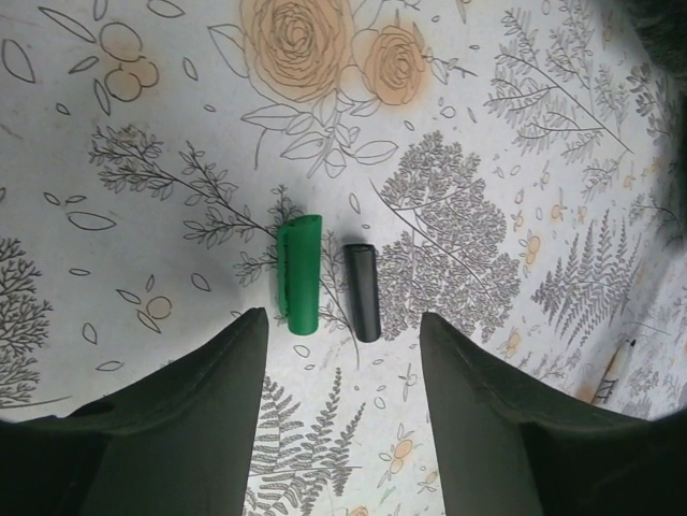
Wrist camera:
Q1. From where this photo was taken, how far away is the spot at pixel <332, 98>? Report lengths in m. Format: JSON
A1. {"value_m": 0.153}

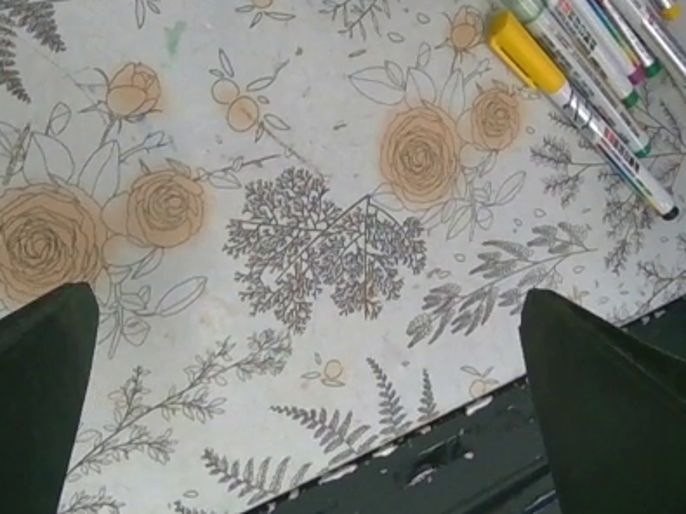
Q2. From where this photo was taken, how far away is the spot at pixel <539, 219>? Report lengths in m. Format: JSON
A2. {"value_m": 0.333}

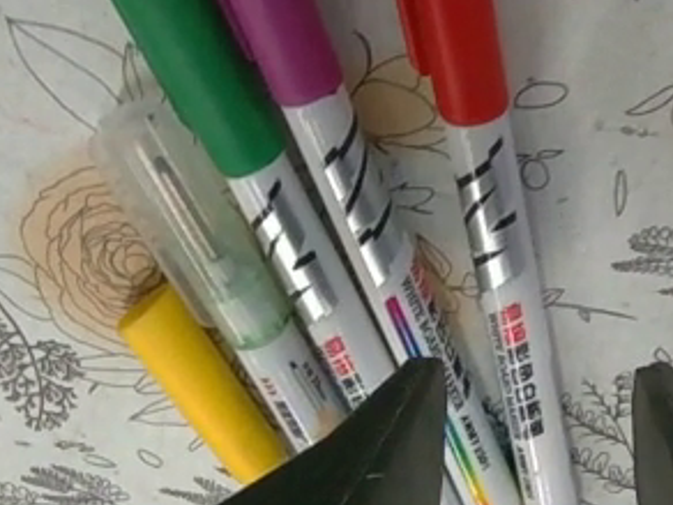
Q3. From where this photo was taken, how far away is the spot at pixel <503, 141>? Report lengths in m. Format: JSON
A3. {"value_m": 0.150}

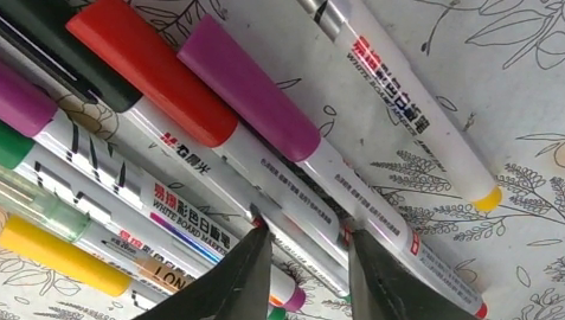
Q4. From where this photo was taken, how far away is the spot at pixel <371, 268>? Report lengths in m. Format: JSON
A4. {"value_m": 0.103}

